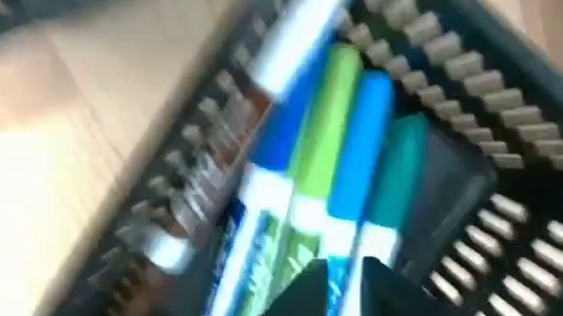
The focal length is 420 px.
Give the vertical distance between the gripper's pointing direction and the blue marker near (370, 115) in the hand-mounted camera view. Use inches. Number only. Positive means down.
-1.4
Does the blue marker near (370, 115) appear on the left or right relative to the tool tip?
right
Is the green marker near (289, 251) within a radius of 1.8 in around the gripper fingertips?
yes
How far is the blue marker near (370, 115) in front of your fingers, counting only the gripper's forward direction, in inches? Number only.
1.2
On the wrist camera, does the arm need to shift up or down to be pointed dead at the teal marker near (396, 178)?
up
Q: lateral offset of the teal marker near (396, 178) from the end effector's fingertips. Use inches. Number only. Positive means right.
0.8
how far do I still have to push forward to be even with the teal marker near (396, 178)
Use inches. Number only.
1.2
